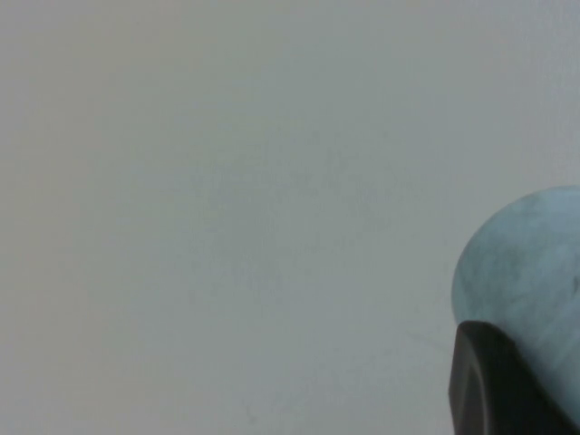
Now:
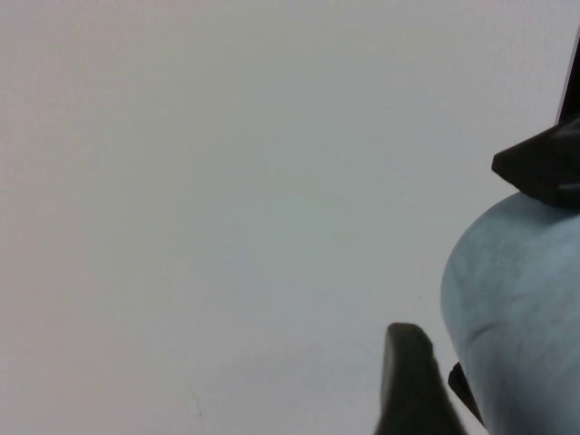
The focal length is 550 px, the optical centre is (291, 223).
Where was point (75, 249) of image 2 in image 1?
[92, 289]
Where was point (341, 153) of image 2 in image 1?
[329, 143]
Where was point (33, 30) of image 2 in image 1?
[6, 88]
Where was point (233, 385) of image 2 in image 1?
[270, 390]
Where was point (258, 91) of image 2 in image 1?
[235, 99]
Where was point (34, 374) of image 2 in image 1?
[77, 416]
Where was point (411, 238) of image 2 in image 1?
[417, 212]
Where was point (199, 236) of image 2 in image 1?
[208, 253]
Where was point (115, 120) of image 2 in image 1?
[103, 158]
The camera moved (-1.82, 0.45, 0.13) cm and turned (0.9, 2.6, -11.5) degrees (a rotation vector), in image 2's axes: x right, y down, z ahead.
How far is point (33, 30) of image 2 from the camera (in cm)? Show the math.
In image 1: (6, 88)
Lens distortion: small
Corrected for the turn = (6, 88) rotated by (-0.9, -2.6, 11.5) degrees = (8, 36)
Parallax in x = 8 - 33 = -25 px
Pixels from centre = 8 - 291 = -283 px
Depth = (focal length * move right - pixels from centre * move ahead) / parallax = (550 * (-1.82) - (-283) * 0.13) / (-25) = (-1001 - (-36.79)) / (-25) = -964.21 / (-25) = 38.6 cm
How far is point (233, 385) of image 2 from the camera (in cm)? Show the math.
In image 1: (270, 390)
Lens distortion: small
Corrected for the turn = (270, 390) rotated by (-0.9, -2.6, 11.5) degrees = (211, 390)
Parallax in x = 211 - 233 = -22 px
Pixels from centre = 211 - 291 = -80 px
Depth = (focal length * move right - pixels from centre * move ahead) / parallax = (550 * (-1.82) - (-80) * 0.13) / (-22) = (-1001 - (-10.4)) / (-22) = -990.6 / (-22) = 45.0 cm
